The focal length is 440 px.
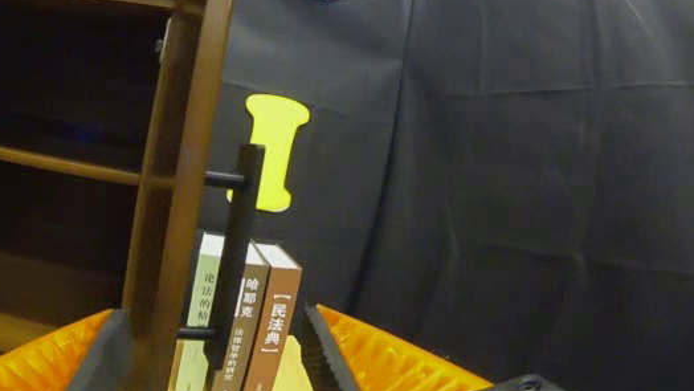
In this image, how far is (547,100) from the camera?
90.5 centimetres

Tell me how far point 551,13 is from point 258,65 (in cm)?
80.7

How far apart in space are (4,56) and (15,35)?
0.053 meters

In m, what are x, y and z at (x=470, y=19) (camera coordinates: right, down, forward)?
(0.387, -0.534, 1.099)

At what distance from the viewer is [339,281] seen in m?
1.312

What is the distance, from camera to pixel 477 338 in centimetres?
96.7

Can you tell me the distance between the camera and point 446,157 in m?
1.147

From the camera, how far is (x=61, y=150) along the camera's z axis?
65.1 cm

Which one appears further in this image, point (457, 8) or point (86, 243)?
point (457, 8)

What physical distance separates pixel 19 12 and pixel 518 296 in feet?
3.748

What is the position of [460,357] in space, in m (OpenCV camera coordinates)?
(0.311, 0.461, 0.992)

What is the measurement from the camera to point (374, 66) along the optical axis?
4.105 ft

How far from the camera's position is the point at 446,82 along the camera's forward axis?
1163mm

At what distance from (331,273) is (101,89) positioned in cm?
89.7

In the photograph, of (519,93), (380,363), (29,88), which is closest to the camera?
(380,363)

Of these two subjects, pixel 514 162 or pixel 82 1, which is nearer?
pixel 82 1

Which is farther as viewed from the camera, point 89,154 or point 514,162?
point 514,162

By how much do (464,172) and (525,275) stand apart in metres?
0.343

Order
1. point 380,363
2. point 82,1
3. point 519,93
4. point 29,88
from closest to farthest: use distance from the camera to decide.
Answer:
1. point 380,363
2. point 82,1
3. point 29,88
4. point 519,93

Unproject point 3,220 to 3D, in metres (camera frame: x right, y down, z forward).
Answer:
(-0.671, 0.092, 0.656)

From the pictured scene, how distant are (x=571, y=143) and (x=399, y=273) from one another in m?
0.617

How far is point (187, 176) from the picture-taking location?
15.7 centimetres

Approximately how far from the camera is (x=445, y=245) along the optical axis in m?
1.110
